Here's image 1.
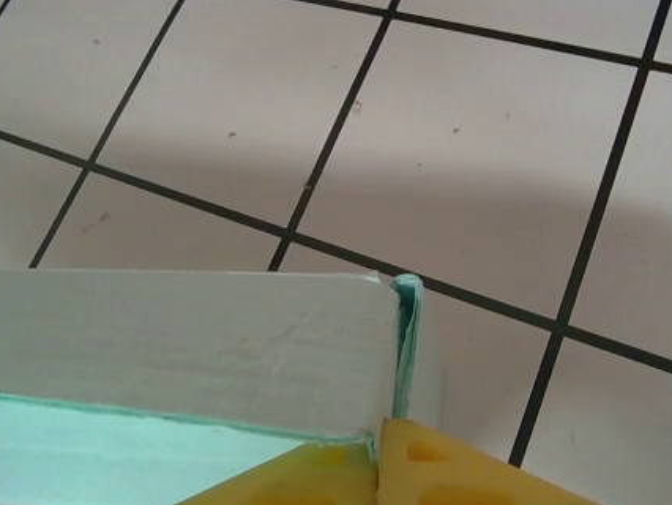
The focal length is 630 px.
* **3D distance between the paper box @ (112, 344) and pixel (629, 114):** 0.186 m
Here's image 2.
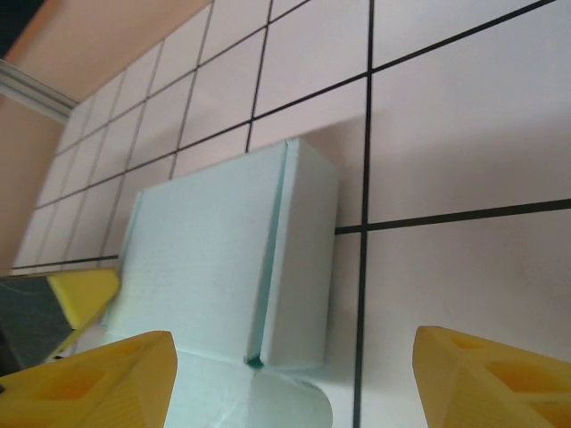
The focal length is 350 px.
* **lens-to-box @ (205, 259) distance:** 0.182 m
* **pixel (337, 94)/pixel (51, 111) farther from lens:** pixel (51, 111)
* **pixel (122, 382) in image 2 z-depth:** 0.067 m
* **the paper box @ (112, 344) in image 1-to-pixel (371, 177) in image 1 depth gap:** 0.129 m
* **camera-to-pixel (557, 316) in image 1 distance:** 0.195 m
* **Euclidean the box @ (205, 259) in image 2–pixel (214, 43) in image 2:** 0.275 m
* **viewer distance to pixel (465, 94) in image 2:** 0.170 m
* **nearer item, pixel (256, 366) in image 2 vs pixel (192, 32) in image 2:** pixel (256, 366) in image 2
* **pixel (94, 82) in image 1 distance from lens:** 0.282 m
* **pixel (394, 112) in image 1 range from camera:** 0.235 m
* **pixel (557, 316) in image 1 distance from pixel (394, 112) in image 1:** 0.096 m
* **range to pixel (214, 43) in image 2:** 0.364 m
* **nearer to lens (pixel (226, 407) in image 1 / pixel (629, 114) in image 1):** pixel (226, 407) in image 1
